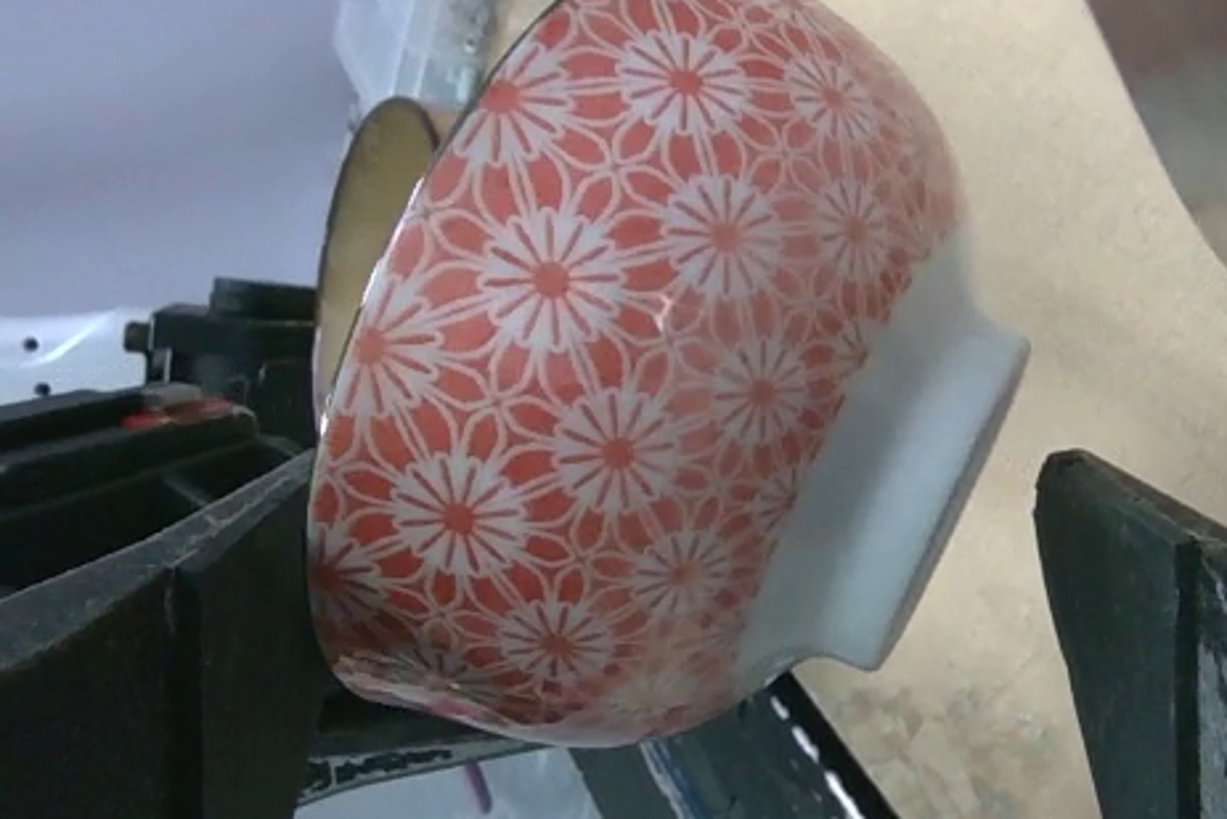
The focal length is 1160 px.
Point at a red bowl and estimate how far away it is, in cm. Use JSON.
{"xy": [600, 276], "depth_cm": 11.2}
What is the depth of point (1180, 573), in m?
0.105
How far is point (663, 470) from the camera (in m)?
0.116
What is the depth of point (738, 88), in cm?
12.0
